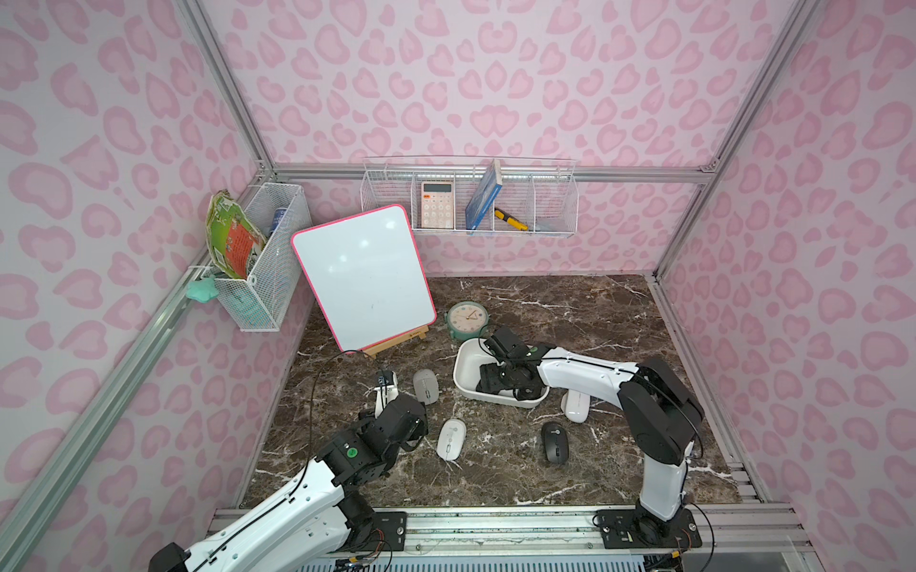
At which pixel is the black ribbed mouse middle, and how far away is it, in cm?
(555, 437), 85.5 cm
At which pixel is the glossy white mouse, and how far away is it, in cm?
(576, 409), 90.2 cm
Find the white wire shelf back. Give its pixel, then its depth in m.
(456, 195), 1.012 m
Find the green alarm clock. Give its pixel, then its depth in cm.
(468, 320), 107.3 cm
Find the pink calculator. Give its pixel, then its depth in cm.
(437, 199), 96.5 cm
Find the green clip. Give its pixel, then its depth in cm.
(208, 291), 63.8 cm
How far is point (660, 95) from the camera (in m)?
0.845
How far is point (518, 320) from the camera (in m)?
1.110
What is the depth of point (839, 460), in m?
0.678
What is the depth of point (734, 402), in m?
0.946
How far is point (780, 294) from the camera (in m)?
0.807
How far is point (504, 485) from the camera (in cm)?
81.1
